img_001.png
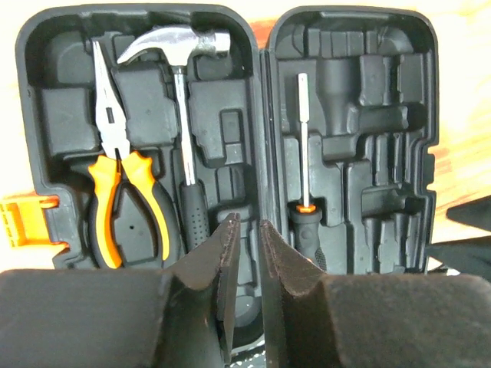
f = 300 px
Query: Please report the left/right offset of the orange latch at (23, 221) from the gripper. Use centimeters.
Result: Left 15.7 centimetres
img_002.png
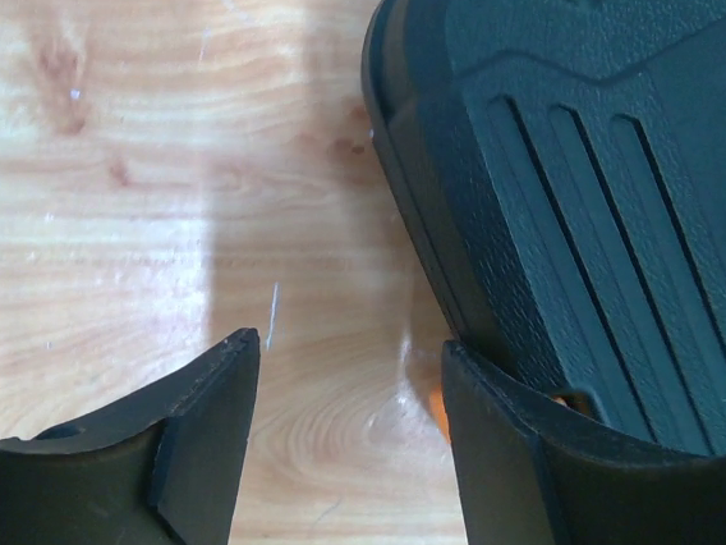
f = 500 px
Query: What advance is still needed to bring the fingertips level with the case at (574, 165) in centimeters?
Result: ~0.7 centimetres
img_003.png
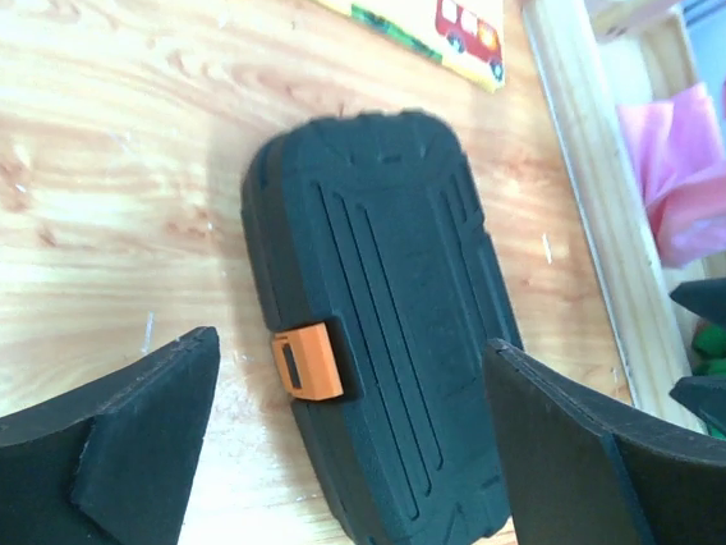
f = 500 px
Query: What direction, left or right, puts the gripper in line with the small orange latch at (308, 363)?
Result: Left
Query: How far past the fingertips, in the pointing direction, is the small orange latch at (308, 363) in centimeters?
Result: ~4.7 centimetres
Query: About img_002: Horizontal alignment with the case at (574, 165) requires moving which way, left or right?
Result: Right
